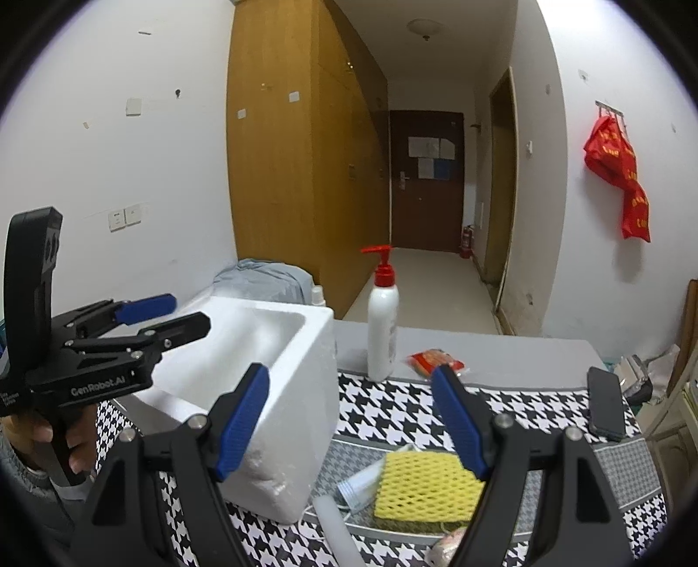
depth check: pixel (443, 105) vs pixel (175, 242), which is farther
Pixel (443, 105)
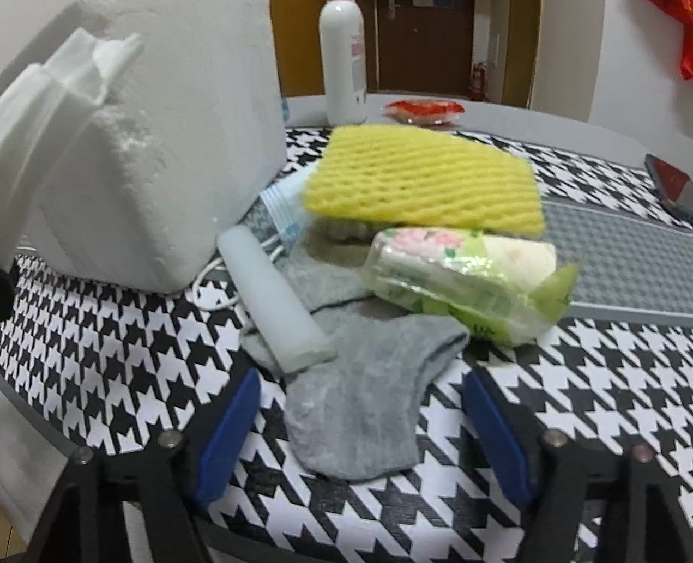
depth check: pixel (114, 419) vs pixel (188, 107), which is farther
Pixel (188, 107)
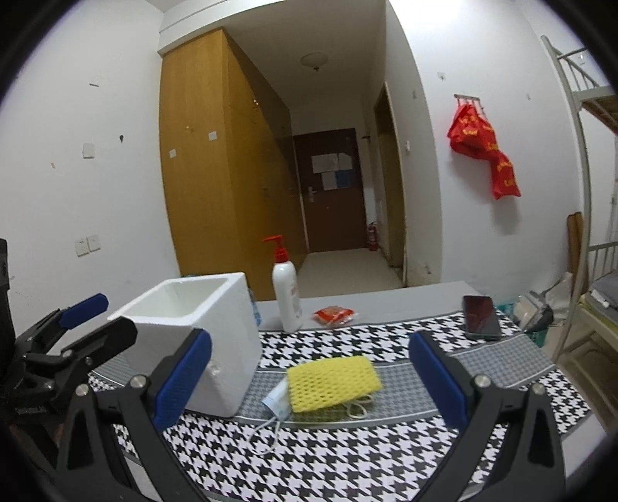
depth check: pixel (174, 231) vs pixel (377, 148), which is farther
Pixel (377, 148)
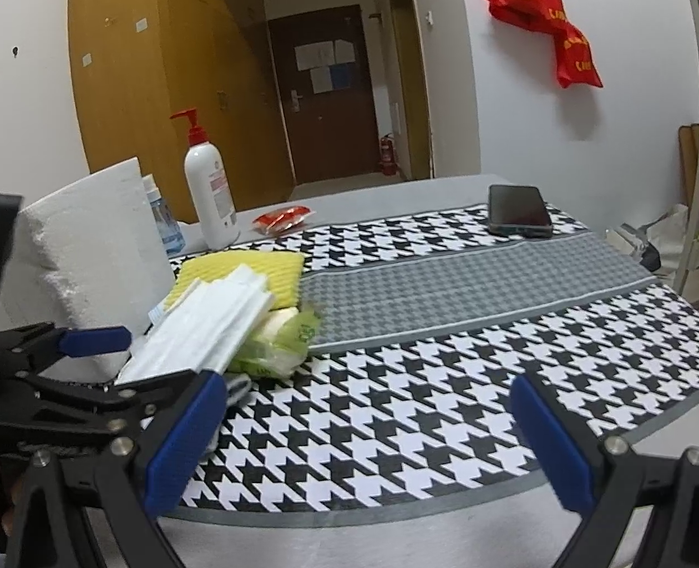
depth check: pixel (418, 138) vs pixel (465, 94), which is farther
Pixel (418, 138)
